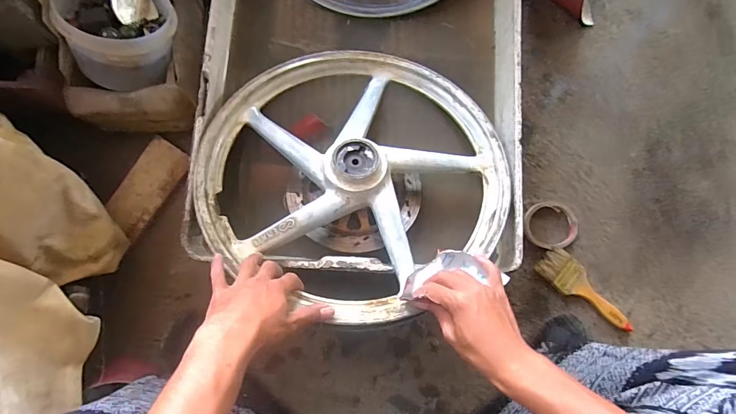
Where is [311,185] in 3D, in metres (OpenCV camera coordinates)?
(-0.089, -0.034, 0.616)

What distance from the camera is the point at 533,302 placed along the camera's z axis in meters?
0.66

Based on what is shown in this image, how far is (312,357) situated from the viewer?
0.64m

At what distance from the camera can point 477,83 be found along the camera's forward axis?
2.272 ft

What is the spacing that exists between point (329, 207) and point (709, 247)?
674mm

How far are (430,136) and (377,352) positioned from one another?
41.2cm

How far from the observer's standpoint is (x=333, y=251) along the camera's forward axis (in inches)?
22.80

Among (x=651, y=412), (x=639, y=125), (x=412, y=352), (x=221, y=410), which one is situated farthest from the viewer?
(x=639, y=125)

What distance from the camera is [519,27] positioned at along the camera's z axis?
603 millimetres

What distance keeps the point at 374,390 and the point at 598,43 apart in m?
0.75

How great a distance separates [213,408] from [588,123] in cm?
74.1

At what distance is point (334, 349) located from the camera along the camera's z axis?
0.64m

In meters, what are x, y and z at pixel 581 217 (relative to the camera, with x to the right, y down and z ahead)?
(0.371, 0.019, 0.679)

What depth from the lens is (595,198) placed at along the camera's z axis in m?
0.69

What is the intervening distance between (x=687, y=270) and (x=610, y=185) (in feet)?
0.64

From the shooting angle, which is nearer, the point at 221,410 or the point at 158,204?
the point at 221,410

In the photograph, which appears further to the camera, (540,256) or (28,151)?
(540,256)

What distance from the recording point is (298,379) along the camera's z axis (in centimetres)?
63.0

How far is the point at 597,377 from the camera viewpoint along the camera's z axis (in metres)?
0.47

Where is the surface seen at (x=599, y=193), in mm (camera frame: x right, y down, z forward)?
(411, -25, 693)

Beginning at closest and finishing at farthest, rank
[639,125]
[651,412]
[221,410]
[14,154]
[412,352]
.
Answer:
[221,410] → [651,412] → [14,154] → [412,352] → [639,125]

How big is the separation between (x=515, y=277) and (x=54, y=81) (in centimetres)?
78.5
